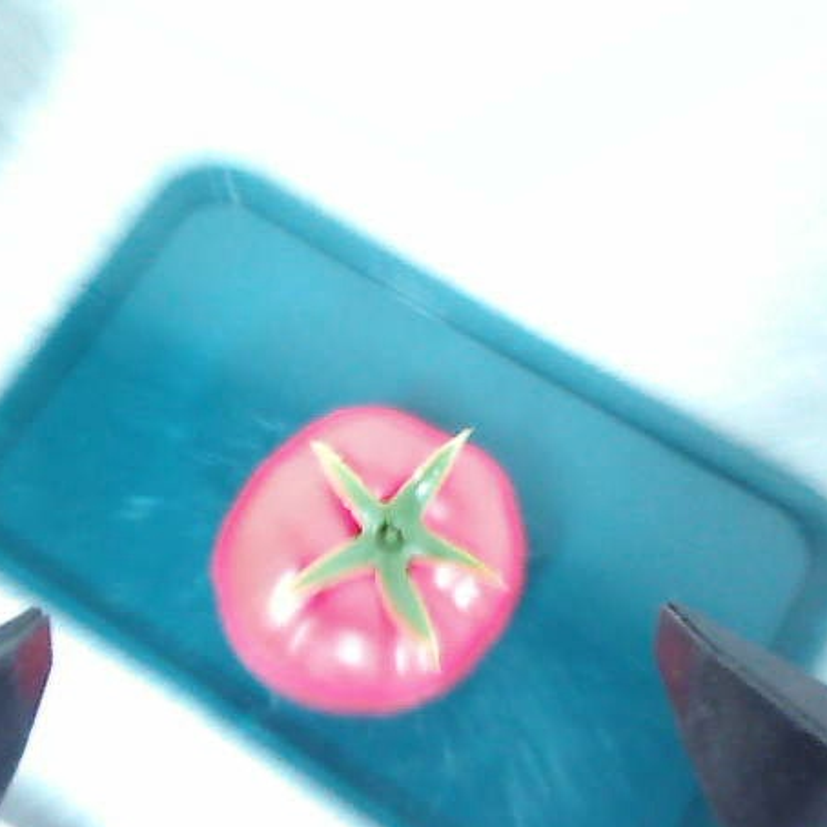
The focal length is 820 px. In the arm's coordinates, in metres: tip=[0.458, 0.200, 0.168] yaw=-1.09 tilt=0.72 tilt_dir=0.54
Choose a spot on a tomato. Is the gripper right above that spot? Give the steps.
Tomato: at (370, 560)
Spot straight below the gripper: (371, 669)
Offset right in the image ≈ 0.000 m
Offset up in the image ≈ 0.025 m
Image right, in the arm's axes = (cos(yaw), sin(yaw)) = (cos(-1.09), sin(-1.09)) = (0.462, -0.887)
Image up, in the arm's axes = (-sin(yaw), cos(yaw)) = (0.887, 0.462)
Move = offset right * image right + offset up * image up = 0.000 * (0.462, -0.887) + 0.025 * (0.887, 0.462) = (0.022, 0.012) m
Goal = tip + move = (0.458, 0.200) + (0.022, 0.012) = (0.480, 0.212) m
Length of the move = sqrt(0.022^2 + 0.012^2) = 0.025 m
Lined up (within 0.02 m)? 0.025 >= 0.02, so no
